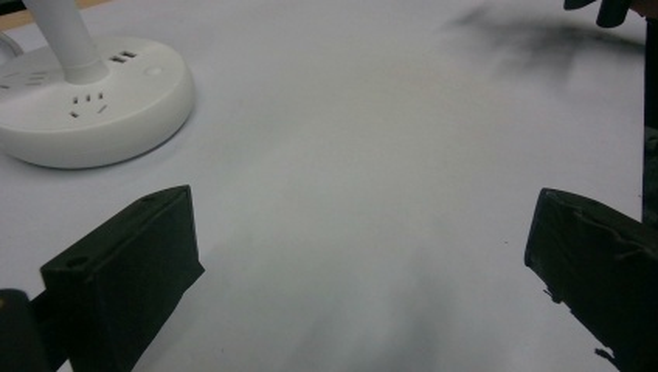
Please report the distance between the lens and the round base carrying sockets at 93,99. 7.5 in.
What is the direct line distance between the spot at pixel 453,53 and the round base carrying sockets at 93,99? 11.8 in.
Which is closest to the camera between the spot at pixel 16,129 and the spot at pixel 120,318? The spot at pixel 120,318.
How much extra distance from the camera does the spot at pixel 453,53 have compared with the spot at pixel 360,253? 6.2 in.
Camera distance of the spot at pixel 425,129? 9.5 in.
How far does the spot at pixel 69,64 lie from the point of view of this shot? 7.6 in.
Checking: how far is the spot at pixel 623,310 from my camera right now? 2.5 in.
